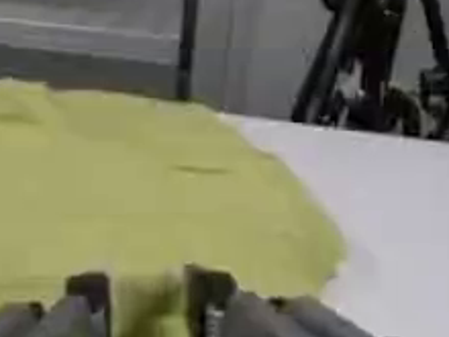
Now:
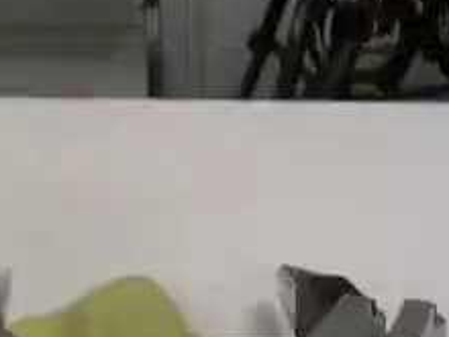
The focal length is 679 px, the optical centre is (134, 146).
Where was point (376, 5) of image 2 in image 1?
[379, 104]
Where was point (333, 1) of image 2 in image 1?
[346, 99]
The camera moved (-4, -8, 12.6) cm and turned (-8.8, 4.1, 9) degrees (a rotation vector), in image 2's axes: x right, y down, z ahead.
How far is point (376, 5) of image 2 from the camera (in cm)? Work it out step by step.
Same point in image 1: (379, 104)
Lens distortion: small
With the camera's turn undone = (379, 104) rotated by (8.8, -4.1, -9) degrees = (313, -35)
Parallax in x = 313 − 376 = -63 px
Pixels from centre = 313 − 134 = 179 px
Depth = (focal length × move right − pixels from centre × move ahead) / parallax = (679 × (-4) − 179 × 12.6) / (-63) = (-2716 − 2255.4) / (-63) = -4971.4 / (-63) = 78.9 cm
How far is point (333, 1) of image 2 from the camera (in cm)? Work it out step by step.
Same point in image 1: (346, 99)
Lens distortion: small
With the camera's turn undone = (346, 99) rotated by (8.8, -4.1, -9) degrees = (280, -35)
Parallax in x = 280 − 333 = -53 px
Pixels from centre = 280 − 134 = 146 px
Depth = (focal length × move right − pixels from centre × move ahead) / parallax = (679 × (-4) − 146 × 12.6) / (-53) = (-2716 − 1839.6) / (-53) = -4555.6 / (-53) = 86.0 cm
